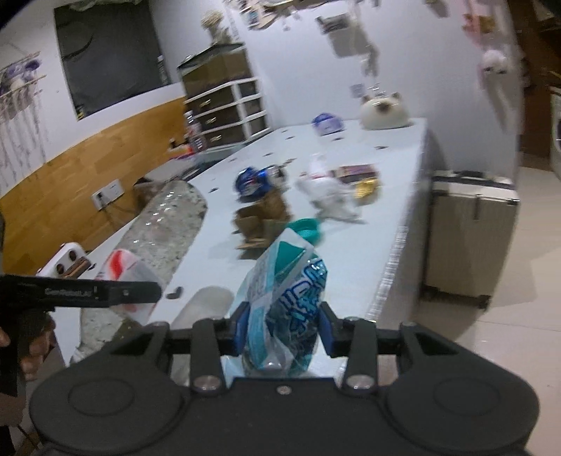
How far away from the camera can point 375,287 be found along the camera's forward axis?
0.846 ft

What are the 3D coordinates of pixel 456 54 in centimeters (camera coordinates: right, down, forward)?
(61.2, -67.9, 59.5)

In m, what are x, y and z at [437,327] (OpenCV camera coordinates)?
(0.634, 0.350, 0.920)

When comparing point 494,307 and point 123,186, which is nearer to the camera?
point 494,307

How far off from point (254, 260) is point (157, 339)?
10.96 inches

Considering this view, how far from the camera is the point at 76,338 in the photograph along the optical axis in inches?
11.39

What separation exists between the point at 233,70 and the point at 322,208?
3.044 ft

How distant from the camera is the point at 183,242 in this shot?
0.236 meters

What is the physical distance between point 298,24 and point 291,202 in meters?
0.919

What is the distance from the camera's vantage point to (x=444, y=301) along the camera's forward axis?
1010 mm

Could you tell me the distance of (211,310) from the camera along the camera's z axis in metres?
0.291

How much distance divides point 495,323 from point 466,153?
2.375 ft

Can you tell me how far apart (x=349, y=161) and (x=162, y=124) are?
1177 millimetres

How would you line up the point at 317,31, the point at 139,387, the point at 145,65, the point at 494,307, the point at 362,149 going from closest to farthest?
the point at 139,387 < the point at 362,149 < the point at 317,31 < the point at 494,307 < the point at 145,65

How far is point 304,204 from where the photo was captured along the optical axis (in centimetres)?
45.6

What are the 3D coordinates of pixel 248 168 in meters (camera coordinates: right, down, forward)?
(-0.080, -0.161, 0.541)

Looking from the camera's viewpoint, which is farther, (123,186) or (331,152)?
(123,186)

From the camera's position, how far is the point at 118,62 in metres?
0.973

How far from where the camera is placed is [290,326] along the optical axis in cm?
11.6

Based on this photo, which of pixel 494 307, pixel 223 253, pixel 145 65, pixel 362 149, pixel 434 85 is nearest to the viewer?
pixel 223 253

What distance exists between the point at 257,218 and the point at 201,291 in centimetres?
13.0

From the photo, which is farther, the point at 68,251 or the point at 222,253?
the point at 68,251

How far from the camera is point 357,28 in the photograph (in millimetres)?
724
